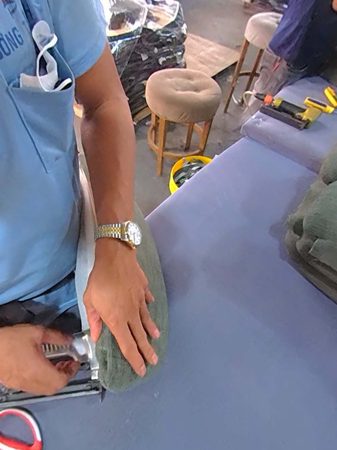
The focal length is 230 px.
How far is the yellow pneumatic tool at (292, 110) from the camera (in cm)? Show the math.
Edges: (255, 97), (320, 114)
Physical span across the view ≈ 26.8 cm
Apparent span = √((320 − 255)² + (114 − 97)²) = 67 px
Depth = focal length × physical span / apparent span = 230 × 26.8 / 67 = 92.0 cm
